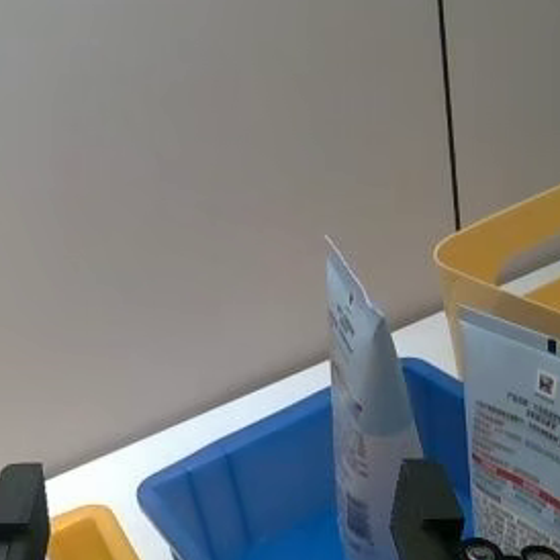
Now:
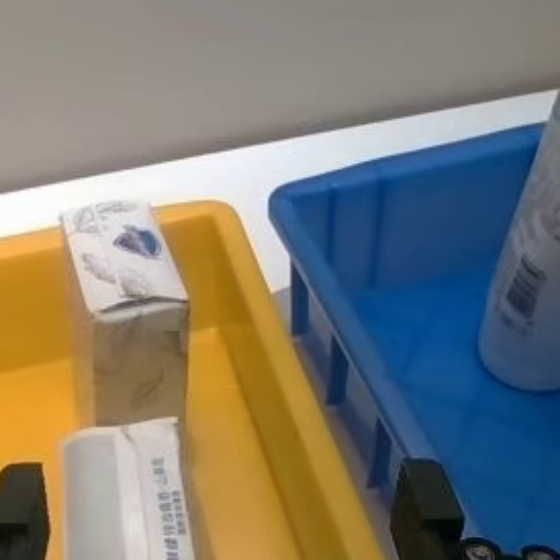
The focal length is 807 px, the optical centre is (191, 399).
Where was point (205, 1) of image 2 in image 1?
[60, 345]
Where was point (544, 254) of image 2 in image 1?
[358, 487]
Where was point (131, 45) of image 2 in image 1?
[7, 391]
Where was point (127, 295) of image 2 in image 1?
out of view
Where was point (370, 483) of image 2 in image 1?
out of view
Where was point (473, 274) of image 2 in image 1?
[332, 511]
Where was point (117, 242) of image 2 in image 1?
out of view
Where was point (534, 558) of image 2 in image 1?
on the gripper
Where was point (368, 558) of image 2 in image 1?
out of view
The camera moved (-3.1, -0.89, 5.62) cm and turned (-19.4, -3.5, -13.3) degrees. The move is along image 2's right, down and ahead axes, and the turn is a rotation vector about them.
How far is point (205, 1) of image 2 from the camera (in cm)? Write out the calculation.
Same point in image 1: (60, 345)
Lens distortion: small
With the camera's turn undone = (60, 345) rotated by (19.4, 3.5, 13.3) degrees = (151, 30)
Parallax in x = 151 - 205 = -54 px
Pixels from centre = 151 - 191 = -40 px
Depth = (focal length * move right - pixels from centre * move ahead) / parallax = (807 * (-3.1) - (-40) * 5.62) / (-54) = (-2501.7 - (-224.8)) / (-54) = -2276.9 / (-54) = 42.2 cm
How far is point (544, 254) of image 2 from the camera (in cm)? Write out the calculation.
Same point in image 1: (358, 487)
Lens distortion: small
With the camera's turn undone = (358, 487) rotated by (19.4, 3.5, 13.3) degrees = (419, 255)
Parallax in x = 419 - 544 = -125 px
Pixels from centre = 419 - 191 = 228 px
Depth = (focal length * move right - pixels from centre * move ahead) / parallax = (807 * (-3.1) - 228 * 5.62) / (-125) = (-2501.7 - 1281.36) / (-125) = -3783.06 / (-125) = 30.3 cm
